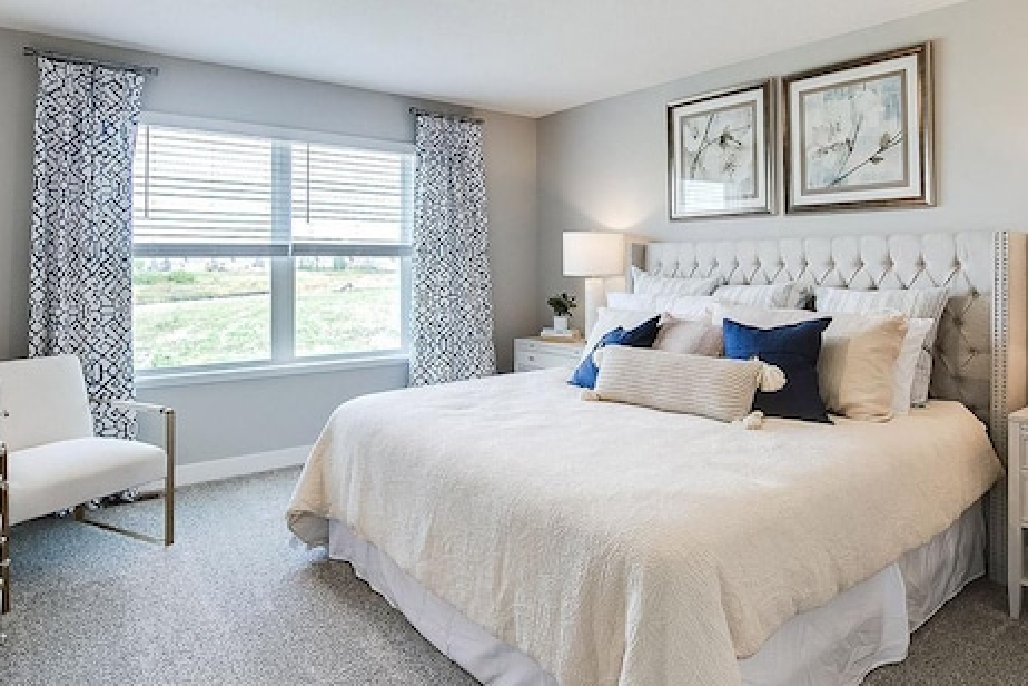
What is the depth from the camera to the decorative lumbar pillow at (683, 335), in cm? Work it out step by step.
Opposite edges: (657, 335), (722, 343)
True span across the line of sight: about 28.3 cm
Apparent span = sqrt((722 - 657)^2 + (343 - 335)^2) = 65 px
Focal length: about 690 px
Depth = focal length * true span / apparent span = 690 * 28.3 / 65 = 300.4 cm
